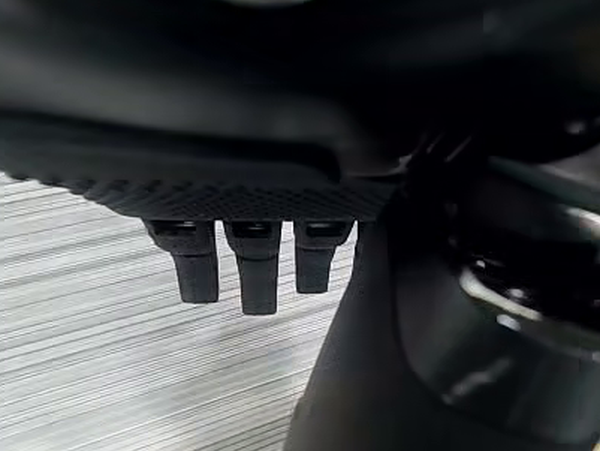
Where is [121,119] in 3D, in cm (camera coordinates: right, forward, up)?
(-2.3, 6.1, 1.3)

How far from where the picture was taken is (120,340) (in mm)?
617

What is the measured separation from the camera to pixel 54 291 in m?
0.627

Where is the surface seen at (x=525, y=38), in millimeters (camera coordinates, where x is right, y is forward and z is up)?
(26, 54, 21)

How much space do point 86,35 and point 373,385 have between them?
5.7cm

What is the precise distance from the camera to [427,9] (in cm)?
5.1

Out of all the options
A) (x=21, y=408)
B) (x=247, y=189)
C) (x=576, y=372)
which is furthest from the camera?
(x=21, y=408)

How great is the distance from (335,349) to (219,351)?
0.582m

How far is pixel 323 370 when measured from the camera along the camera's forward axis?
0.079 metres

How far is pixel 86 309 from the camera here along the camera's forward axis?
0.624 meters

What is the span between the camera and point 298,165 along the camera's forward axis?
0.067 metres

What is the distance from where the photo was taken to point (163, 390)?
1.978 feet

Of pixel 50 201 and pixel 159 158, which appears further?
pixel 50 201

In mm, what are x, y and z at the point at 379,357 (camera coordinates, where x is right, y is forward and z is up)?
(11, 64, -19)

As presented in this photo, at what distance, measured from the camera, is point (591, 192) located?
6.5 centimetres

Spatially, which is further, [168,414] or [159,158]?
[168,414]

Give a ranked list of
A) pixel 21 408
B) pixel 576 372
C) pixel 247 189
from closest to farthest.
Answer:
pixel 576 372 → pixel 247 189 → pixel 21 408

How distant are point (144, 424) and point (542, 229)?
24.94 inches

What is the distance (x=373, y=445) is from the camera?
6.6 centimetres

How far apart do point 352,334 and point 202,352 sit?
592 millimetres

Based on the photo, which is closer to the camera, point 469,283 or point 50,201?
point 469,283

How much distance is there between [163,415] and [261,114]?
2.039 feet

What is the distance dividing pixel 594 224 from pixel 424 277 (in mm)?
27
